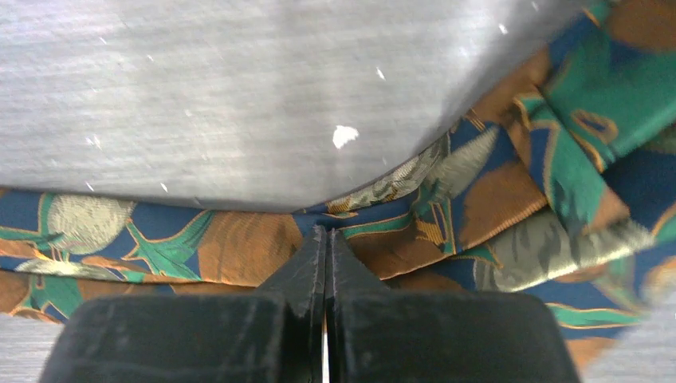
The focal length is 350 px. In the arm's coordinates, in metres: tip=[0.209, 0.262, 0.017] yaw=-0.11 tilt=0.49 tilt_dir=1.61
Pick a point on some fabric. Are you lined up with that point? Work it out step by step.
Fabric: at (528, 207)
Where the gripper would land: (328, 227)
Error right in the image ≈ 0.071 m
Error up in the image ≈ 0.026 m
Image right, in the arm's axes = (cos(yaw), sin(yaw)) = (cos(-0.11), sin(-0.11)) = (0.994, -0.110)
Image up, in the arm's axes = (-sin(yaw), cos(yaw)) = (0.110, 0.994)
Move = error right × image right + error up × image up = 0.071 × (0.994, -0.110) + 0.026 × (0.110, 0.994) = (0.073, 0.018) m
Goal = tip + move = (0.209, 0.262) + (0.073, 0.018) = (0.282, 0.280) m
Distance to move = √(0.073² + 0.018²) = 0.075 m
Lined up (within 0.02 m)? 0.075 ≥ 0.02, so no
